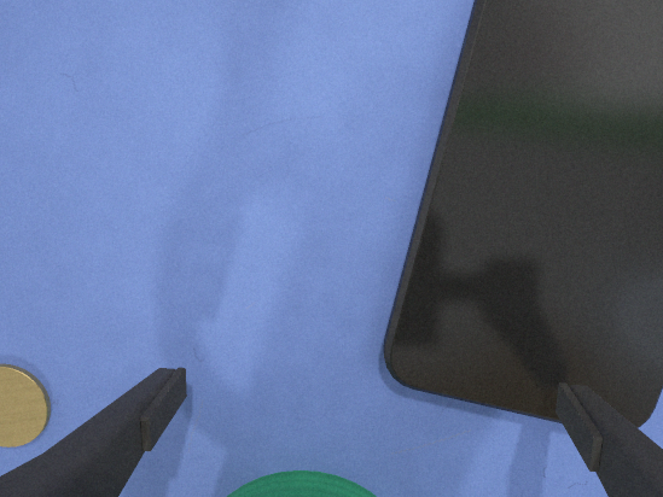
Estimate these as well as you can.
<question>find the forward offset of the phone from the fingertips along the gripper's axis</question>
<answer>0.7 cm</answer>
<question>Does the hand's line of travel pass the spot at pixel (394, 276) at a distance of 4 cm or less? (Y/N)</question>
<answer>Y</answer>
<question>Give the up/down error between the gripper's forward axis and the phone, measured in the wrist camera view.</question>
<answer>up: 6.2 cm</answer>
